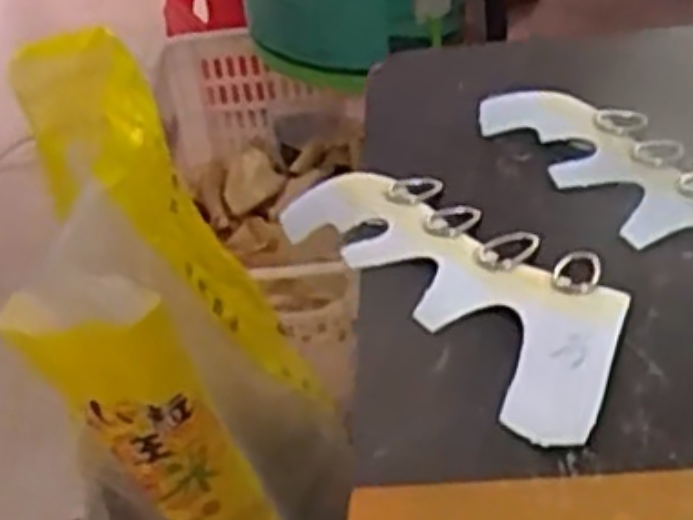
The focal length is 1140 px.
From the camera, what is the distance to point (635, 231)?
0.532 meters

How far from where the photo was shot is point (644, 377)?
0.452 metres

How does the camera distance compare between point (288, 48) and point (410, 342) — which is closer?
point (410, 342)

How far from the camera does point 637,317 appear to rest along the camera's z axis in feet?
1.552

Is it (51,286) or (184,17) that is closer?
(51,286)

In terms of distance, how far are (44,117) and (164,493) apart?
32.0 cm

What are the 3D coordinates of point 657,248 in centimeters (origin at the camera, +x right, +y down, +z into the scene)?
(14.3, -0.5, 52.2)

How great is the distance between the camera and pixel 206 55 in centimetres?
175.7

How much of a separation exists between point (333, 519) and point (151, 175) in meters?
0.449

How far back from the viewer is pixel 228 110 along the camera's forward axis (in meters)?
1.829

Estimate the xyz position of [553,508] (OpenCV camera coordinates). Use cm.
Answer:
(7.5, 9.0, 40.9)

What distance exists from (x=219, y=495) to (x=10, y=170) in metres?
1.333

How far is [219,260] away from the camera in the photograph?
107.8cm

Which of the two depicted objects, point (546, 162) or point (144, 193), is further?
point (144, 193)

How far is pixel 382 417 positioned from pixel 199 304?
2.042 ft

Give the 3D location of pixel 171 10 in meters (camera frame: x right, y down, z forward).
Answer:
(-0.352, -0.505, 2.321)

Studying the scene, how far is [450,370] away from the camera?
47.7 centimetres

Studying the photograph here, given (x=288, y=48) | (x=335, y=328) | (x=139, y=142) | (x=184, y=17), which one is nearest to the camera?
(x=139, y=142)

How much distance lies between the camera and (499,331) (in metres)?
0.487

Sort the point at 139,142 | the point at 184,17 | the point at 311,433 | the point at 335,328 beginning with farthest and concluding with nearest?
the point at 184,17 → the point at 335,328 → the point at 311,433 → the point at 139,142

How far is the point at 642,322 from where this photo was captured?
470 millimetres

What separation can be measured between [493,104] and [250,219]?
42.05 inches

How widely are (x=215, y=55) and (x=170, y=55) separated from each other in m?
0.077
